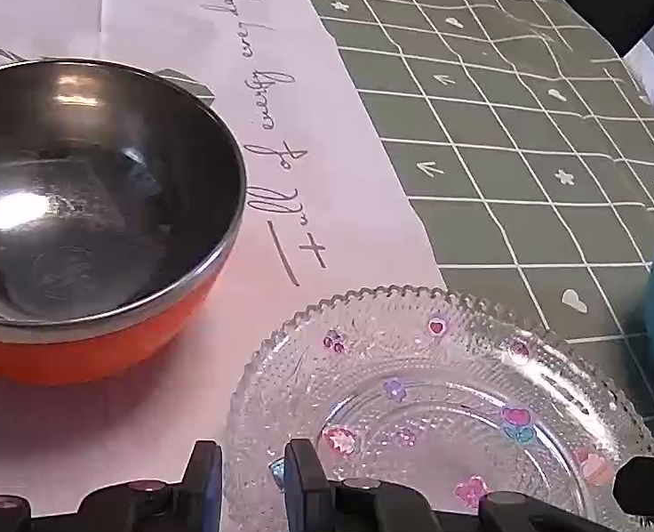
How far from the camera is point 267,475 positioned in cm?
16.7

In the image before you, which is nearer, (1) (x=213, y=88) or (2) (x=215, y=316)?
(2) (x=215, y=316)

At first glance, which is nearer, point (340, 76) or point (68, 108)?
point (68, 108)

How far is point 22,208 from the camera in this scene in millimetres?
220

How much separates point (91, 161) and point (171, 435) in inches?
4.20

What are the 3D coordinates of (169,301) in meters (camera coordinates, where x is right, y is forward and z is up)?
(-0.043, 0.179, -0.010)

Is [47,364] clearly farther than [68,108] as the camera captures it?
No

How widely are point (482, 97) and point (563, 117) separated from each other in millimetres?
67

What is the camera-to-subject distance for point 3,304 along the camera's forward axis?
19.3 cm

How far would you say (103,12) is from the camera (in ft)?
1.292

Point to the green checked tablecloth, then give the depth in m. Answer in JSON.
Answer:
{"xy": [482, 79], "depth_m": 0.454}

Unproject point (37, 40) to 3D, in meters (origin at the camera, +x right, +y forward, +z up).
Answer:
(-0.172, 0.358, 0.139)

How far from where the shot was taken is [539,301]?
318mm

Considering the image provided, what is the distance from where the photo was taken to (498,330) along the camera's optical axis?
0.215 metres

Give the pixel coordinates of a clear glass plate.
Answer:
[436,407]

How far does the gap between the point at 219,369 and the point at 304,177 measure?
0.123m

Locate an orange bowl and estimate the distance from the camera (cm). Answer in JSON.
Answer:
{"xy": [53, 221], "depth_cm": 22.3}

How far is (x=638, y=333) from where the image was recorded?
1.063 ft

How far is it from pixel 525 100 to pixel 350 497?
1.321 ft

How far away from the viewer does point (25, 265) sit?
8.18 inches
